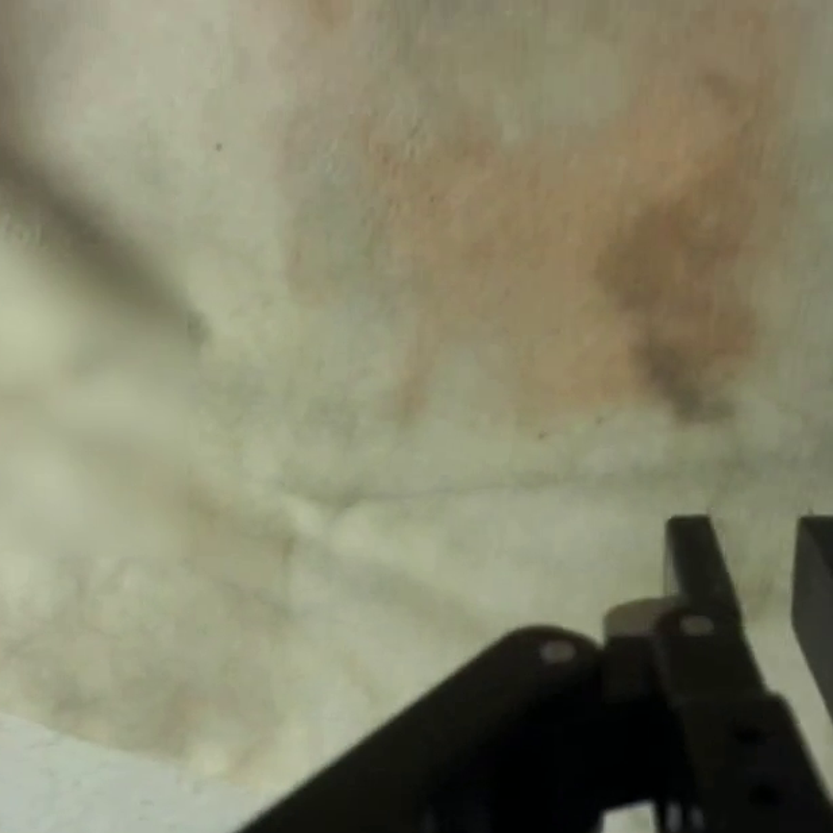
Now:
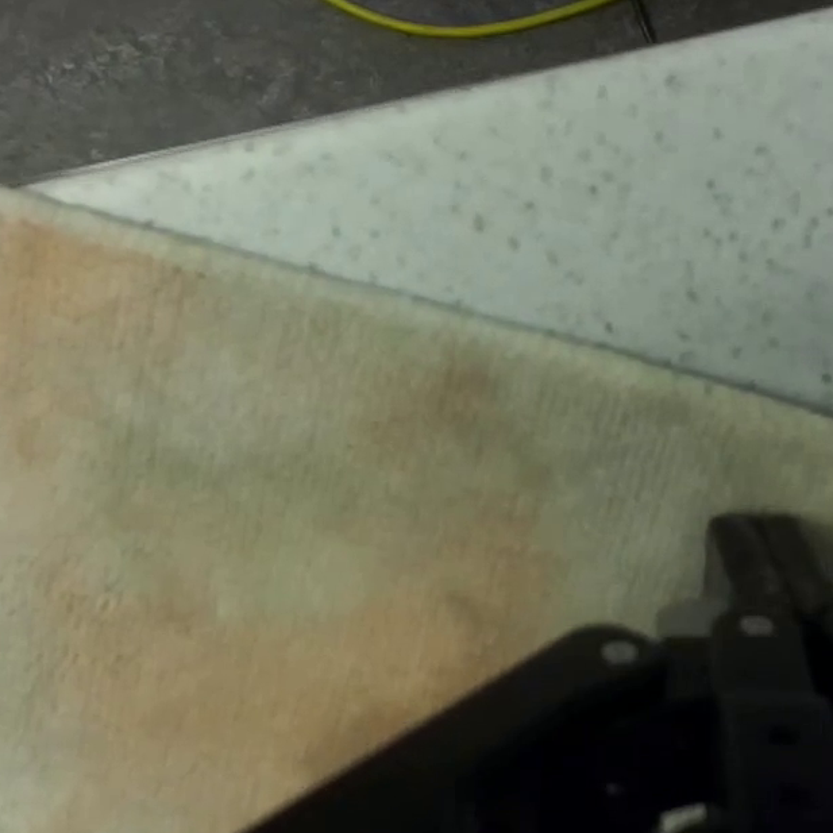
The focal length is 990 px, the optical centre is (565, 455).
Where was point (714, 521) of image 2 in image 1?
moved
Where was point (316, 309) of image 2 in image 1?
out of view
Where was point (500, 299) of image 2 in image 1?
out of view
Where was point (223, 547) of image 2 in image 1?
[498, 71]
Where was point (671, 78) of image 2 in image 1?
out of view
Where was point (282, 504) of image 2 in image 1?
[542, 15]
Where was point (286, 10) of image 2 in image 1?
out of view
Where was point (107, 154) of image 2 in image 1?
out of view
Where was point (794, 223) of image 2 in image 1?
out of view
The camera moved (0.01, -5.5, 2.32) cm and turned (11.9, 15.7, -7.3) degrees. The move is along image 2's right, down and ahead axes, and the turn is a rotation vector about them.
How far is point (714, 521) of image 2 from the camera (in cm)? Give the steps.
In image 1: it moved, so can't triangulate
Depth by eye ≈ 16.4 cm
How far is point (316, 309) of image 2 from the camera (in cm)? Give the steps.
In image 1: out of view, so can't triangulate
Depth by eye ≈ 16.1 cm
